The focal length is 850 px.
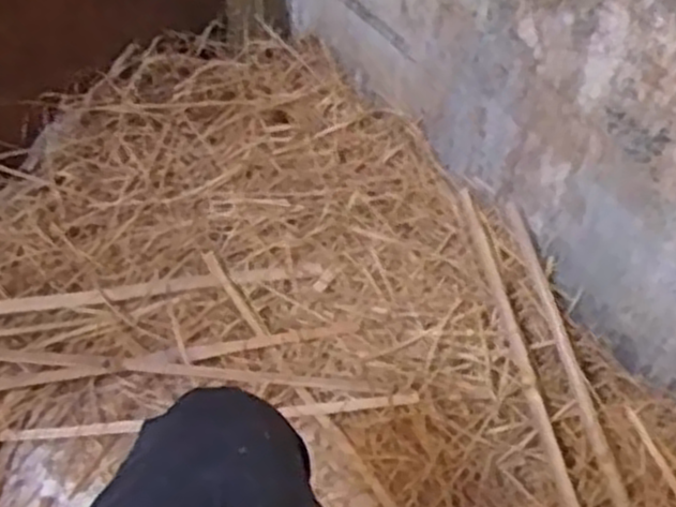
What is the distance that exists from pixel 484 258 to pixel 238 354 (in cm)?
35.8

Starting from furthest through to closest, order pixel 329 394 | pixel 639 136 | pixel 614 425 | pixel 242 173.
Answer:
pixel 242 173 > pixel 329 394 > pixel 614 425 > pixel 639 136

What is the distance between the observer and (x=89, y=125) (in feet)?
4.342

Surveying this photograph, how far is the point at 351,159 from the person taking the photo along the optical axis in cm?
119.9

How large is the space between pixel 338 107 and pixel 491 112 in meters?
0.237

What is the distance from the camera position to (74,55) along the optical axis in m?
1.303

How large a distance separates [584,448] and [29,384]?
0.702 meters

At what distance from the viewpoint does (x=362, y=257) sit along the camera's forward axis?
1220mm

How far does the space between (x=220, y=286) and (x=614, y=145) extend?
56.3 centimetres

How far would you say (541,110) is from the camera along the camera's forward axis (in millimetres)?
993

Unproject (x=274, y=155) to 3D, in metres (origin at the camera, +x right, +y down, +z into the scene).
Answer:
(-0.094, -0.145, 1.257)

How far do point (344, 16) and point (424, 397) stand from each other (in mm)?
582

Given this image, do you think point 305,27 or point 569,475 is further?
point 305,27

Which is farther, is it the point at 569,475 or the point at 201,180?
the point at 201,180

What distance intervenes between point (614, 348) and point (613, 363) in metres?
0.019

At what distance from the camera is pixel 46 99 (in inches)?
50.93

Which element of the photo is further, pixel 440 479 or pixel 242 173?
pixel 242 173

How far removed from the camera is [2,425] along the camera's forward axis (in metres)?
1.074

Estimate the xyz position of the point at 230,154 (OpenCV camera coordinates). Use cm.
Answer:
(-16.0, -14.7, 126.8)

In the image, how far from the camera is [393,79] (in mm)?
1187

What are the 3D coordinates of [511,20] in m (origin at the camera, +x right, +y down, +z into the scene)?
(0.199, -0.267, 0.970)

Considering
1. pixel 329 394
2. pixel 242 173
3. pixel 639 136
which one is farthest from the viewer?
pixel 242 173

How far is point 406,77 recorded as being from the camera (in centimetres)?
116.0
